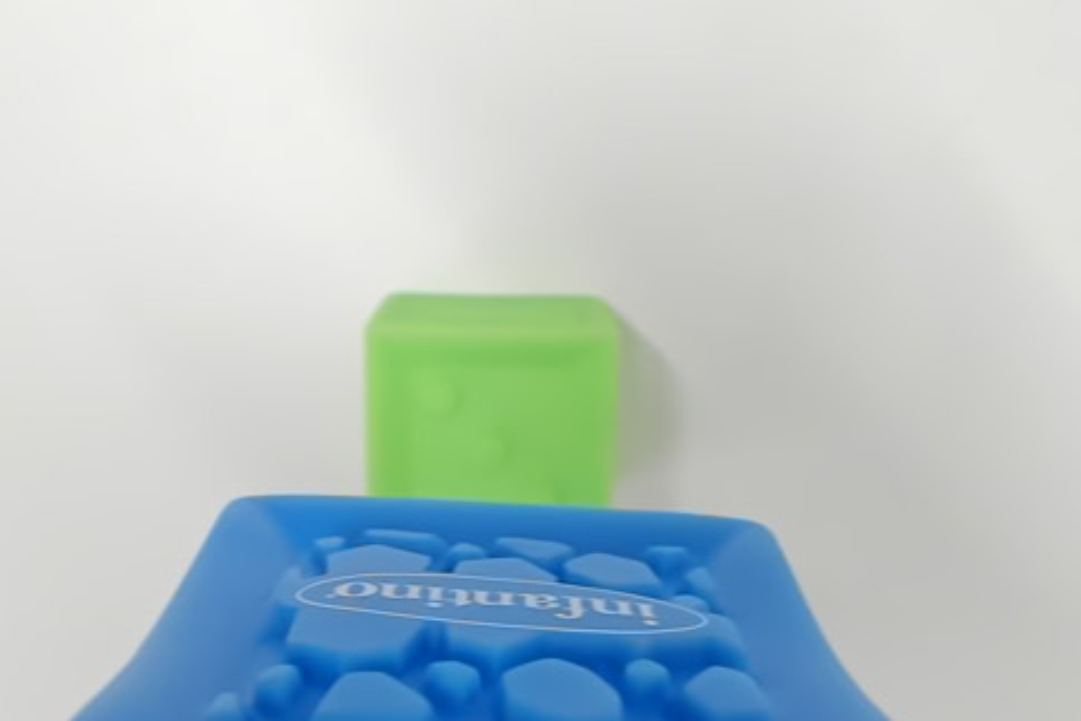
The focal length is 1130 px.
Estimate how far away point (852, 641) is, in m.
0.309
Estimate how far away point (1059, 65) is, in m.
0.270
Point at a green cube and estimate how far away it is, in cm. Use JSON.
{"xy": [490, 389], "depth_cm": 24.0}
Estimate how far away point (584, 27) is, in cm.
26.8
